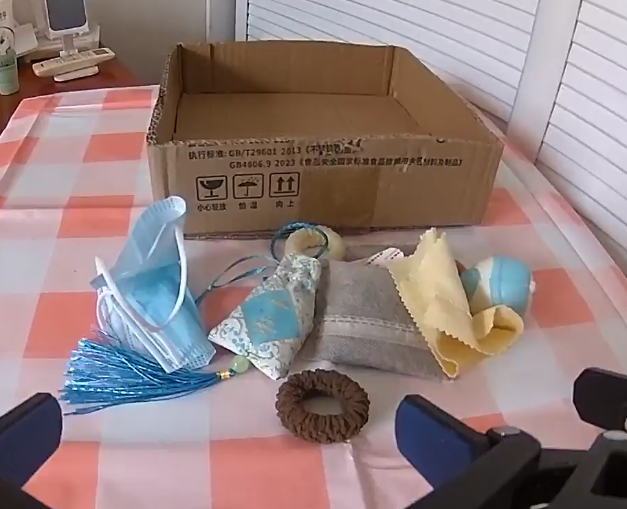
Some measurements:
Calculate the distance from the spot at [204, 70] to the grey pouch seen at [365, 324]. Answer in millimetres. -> 355 mm.
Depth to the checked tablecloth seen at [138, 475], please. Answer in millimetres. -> 219 mm.
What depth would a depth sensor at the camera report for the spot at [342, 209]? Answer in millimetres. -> 364 mm.
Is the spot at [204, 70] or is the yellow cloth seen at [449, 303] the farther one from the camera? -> The spot at [204, 70].
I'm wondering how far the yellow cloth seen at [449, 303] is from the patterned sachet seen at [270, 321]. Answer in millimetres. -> 100 mm.
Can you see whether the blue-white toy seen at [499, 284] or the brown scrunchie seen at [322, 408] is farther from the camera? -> The blue-white toy.
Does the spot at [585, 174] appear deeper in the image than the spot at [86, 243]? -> Yep.
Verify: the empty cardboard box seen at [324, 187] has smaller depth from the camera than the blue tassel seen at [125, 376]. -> Nope.
